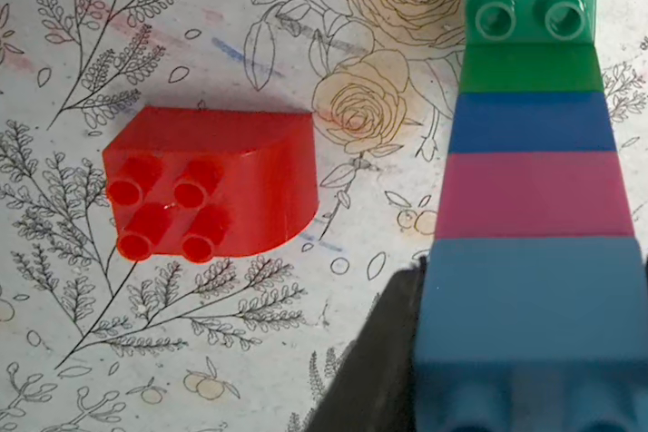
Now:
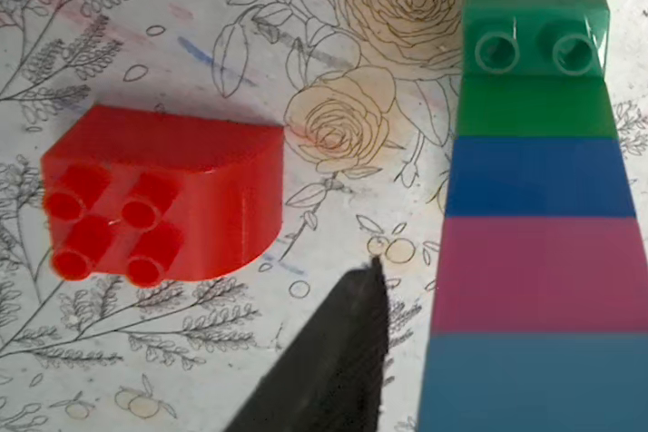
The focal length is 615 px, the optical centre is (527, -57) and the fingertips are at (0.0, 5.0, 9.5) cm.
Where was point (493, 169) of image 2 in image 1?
[492, 122]
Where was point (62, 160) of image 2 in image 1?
[120, 151]
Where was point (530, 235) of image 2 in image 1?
[523, 171]
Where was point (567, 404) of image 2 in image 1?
[554, 303]
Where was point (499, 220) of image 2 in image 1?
[494, 157]
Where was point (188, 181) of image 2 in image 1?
[230, 163]
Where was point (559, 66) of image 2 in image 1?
[552, 33]
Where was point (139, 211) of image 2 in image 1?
[189, 192]
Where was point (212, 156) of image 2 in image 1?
[250, 142]
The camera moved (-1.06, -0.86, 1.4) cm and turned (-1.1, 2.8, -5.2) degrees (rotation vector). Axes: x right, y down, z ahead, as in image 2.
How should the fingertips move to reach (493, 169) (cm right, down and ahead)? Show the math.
Match in image 1: (492, 122)
Lens distortion: small
Without the rotation = (492, 122) rotated by (1.1, -2.8, 5.2) degrees = (446, 105)
Parallax in y = 105 − 169 = -64 px
Pixels from centre = 105 − (-57) = 162 px
Depth = (focal length × move down − pixels from centre × move ahead) ÷ parallax = (615 × (-0.86) − 162 × 1.4) ÷ (-64) = (-528.9 − 226.8) ÷ (-64) = -755.7 ÷ (-64) = 11.8 cm
Right of the camera ≈ -0.7 cm
Down from the camera ≈ 4.1 cm
From the fingertips = (right, down, depth) − fingertips = (-0.7, 4.1, 11.8) − (0.0, 5.0, 9.5) = (-0.7, -0.9, 2.3) cm
Would the fingertips close on that exact spot? no
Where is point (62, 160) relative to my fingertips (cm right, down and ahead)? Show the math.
Match in image 1: (120, 151)
Lens distortion: small
Without the rotation = (120, 151) rotated by (1.1, -2.8, 5.2) degrees = (60, 105)
Parallax in y = 105 − 160 = -55 px
Pixels from centre = 105 − (-57) = 162 px
Depth = (focal length × move down − pixels from centre × move ahead) ÷ parallax = (615 × (-0.86) − 162 × 1.4) ÷ (-55) = (-528.9 − 226.8) ÷ (-55) = -755.7 ÷ (-55) = 13.7 cm
Right of the camera ≈ -10.4 cm
Down from the camera ≈ 4.5 cm
From the fingertips = (right, down, depth) − fingertips = (-10.4, 4.5, 13.7) − (0.0, 5.0, 9.5) = (-10.4, -0.5, 4.2) cm
Would the fingertips close on that exact spot? no
